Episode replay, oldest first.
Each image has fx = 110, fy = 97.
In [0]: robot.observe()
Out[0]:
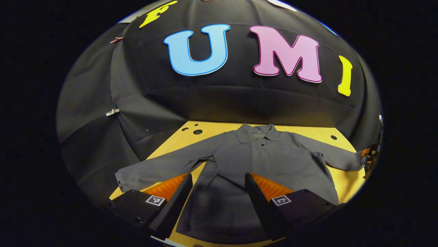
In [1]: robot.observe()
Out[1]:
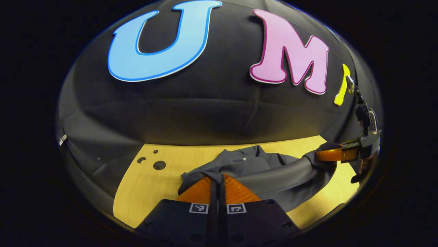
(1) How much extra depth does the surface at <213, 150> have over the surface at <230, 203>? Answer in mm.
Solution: Just about 399 mm.
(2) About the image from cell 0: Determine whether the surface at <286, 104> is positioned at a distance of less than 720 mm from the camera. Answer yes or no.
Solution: yes
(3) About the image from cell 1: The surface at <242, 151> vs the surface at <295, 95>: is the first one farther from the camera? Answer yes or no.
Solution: yes
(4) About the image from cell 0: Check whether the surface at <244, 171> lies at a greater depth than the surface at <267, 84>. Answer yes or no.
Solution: no
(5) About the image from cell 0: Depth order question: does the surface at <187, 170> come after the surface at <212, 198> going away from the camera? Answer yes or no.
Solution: yes
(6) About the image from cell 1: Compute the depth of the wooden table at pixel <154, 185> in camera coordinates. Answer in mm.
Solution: Depth: 278 mm.
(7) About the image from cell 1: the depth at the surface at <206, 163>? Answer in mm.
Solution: Around 387 mm.
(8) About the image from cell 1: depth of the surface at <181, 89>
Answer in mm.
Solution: Roughly 251 mm from the viewpoint.
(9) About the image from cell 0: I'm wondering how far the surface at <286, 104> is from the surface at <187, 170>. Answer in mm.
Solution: Roughly 566 mm.
